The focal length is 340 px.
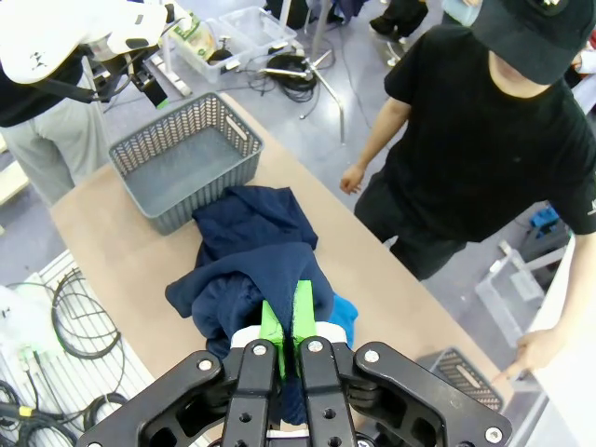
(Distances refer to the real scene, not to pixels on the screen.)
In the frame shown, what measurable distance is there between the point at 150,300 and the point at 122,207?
0.241 metres

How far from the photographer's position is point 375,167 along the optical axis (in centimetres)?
198.2

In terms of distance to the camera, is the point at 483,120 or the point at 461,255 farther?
the point at 461,255

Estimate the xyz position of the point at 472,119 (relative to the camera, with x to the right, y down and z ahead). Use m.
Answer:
(0.321, -0.206, 0.543)

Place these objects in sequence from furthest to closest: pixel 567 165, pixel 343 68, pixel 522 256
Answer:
pixel 343 68
pixel 522 256
pixel 567 165

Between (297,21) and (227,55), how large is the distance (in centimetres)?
68.6

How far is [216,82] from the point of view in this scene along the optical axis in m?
2.055

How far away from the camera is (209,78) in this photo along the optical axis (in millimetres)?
2017

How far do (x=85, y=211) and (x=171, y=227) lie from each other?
0.806ft

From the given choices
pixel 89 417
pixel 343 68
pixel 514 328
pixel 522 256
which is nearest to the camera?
pixel 89 417

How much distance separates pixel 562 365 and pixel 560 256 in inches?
43.63

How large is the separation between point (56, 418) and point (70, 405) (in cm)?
6.1

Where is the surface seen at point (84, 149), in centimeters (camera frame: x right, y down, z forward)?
(-76.6, -29.8, 103.1)

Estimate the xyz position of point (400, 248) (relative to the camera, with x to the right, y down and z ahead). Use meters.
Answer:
(0.310, 0.048, 0.988)

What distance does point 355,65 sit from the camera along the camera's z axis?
235.1cm

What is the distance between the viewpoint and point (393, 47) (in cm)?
254.6

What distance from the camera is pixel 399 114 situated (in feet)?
2.562

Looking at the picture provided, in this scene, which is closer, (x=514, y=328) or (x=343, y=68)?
(x=514, y=328)

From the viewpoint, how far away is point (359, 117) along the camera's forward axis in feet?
6.970

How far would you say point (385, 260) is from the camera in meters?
0.803

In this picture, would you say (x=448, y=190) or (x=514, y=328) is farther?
(x=514, y=328)

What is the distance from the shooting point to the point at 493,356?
5.467 ft

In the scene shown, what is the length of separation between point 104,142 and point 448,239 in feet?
3.972
